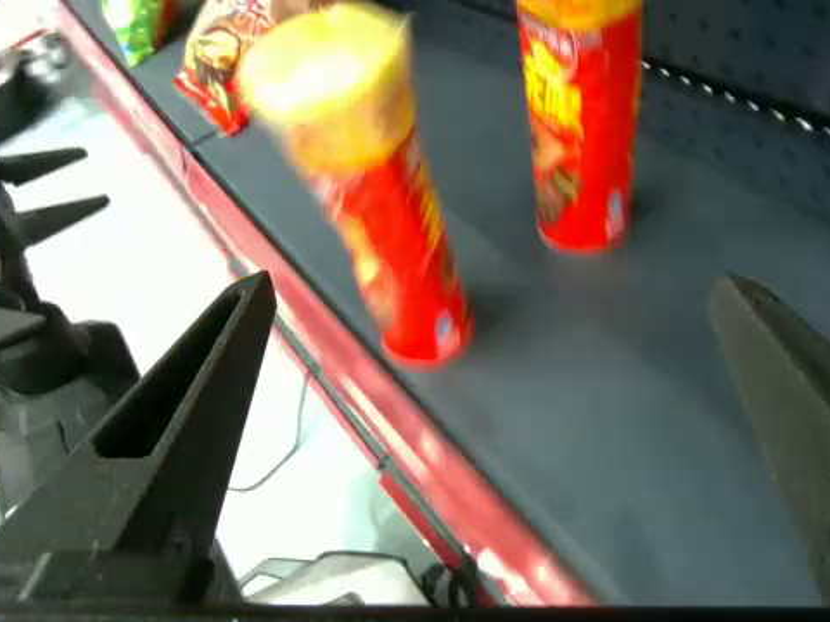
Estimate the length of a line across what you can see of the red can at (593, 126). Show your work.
True size ≈ 6.1 cm
Edge pixels: (531, 126), (635, 126)
Size in the image = 635 - 531 = 104 px
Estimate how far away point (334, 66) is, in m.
0.233
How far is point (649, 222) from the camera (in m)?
0.420
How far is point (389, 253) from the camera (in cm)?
30.4
